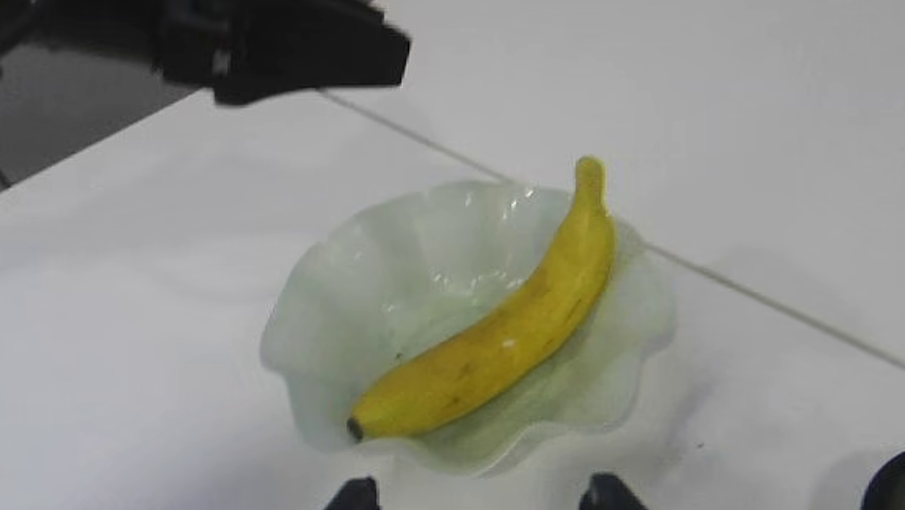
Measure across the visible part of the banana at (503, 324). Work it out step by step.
True size ~ 17.2 cm
Edge pixels: (401, 435), (608, 212)
Size in the image = sqrt((608 - 401)**2 + (435 - 212)**2) = 304 px
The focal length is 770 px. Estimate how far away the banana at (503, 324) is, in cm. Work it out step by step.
Depth = focal length * true size / size in the image = 770 * 17.2 / 304 = 43.6 cm
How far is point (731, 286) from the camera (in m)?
0.486
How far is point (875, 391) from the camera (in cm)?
41.4
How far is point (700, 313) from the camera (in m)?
0.469
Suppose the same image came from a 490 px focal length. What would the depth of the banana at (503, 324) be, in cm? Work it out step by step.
Depth = focal length * true size / size in the image = 490 * 17.2 / 304 = 27.7 cm
